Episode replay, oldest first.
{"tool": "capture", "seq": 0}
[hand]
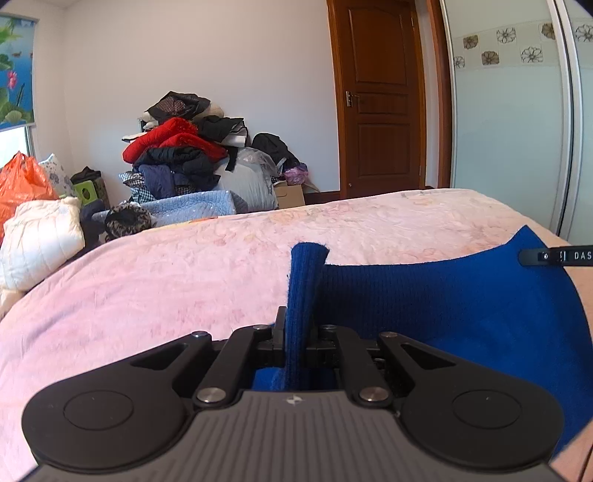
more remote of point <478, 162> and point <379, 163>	point <379, 163>
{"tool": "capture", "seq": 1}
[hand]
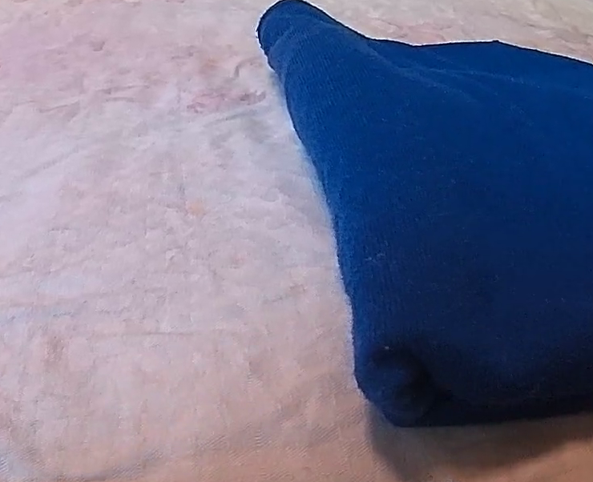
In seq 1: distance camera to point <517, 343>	0.17 metres
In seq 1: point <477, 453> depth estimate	0.17 metres
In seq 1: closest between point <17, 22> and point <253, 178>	point <253, 178>
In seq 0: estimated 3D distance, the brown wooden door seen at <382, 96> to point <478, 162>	1.37 metres
